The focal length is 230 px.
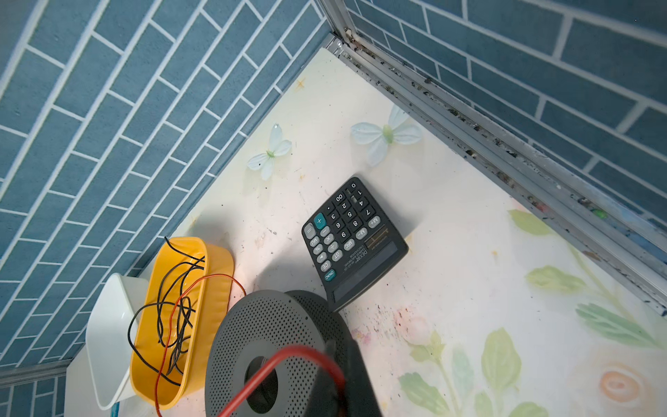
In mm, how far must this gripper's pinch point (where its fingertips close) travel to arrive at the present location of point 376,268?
178

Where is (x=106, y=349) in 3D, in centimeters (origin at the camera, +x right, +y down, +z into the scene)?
(-52.9, 27.7, 53.0)

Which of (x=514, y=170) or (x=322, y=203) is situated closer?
(x=514, y=170)

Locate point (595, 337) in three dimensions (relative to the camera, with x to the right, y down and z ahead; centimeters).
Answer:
(22.2, 9.6, 20.2)

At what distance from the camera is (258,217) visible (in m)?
0.44

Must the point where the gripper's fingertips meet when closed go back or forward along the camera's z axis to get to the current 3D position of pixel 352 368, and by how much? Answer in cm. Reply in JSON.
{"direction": "back", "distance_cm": 1.8}

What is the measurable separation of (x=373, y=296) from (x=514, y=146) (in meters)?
0.26

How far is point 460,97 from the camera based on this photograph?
35.1 centimetres

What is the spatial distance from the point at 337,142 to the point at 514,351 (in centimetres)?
33.8

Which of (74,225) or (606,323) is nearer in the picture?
(606,323)

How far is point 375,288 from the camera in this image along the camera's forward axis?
11.94 inches

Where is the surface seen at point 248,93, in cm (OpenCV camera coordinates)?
(-19.2, -24.6, 49.5)

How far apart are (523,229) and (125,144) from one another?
63.9 cm

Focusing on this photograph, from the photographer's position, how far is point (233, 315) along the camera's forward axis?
1.057 feet

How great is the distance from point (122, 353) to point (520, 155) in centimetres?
84.7

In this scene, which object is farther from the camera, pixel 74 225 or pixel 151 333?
pixel 74 225

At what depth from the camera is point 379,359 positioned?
0.28 metres

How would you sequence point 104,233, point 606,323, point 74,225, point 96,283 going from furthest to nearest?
point 96,283
point 104,233
point 74,225
point 606,323

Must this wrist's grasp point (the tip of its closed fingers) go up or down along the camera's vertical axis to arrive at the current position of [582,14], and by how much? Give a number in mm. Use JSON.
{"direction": "up", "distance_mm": 176}

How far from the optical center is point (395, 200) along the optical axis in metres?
0.32

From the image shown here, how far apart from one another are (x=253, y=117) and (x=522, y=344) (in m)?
0.58

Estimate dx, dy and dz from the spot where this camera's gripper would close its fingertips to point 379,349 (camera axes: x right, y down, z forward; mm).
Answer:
(50, 98, 190)

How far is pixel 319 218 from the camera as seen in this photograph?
352 mm

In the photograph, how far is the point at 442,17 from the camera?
0.856ft

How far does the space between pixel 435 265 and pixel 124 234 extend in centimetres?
68.9

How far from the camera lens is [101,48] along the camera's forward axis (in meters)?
0.35

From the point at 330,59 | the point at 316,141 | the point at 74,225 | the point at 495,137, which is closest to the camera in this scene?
the point at 495,137
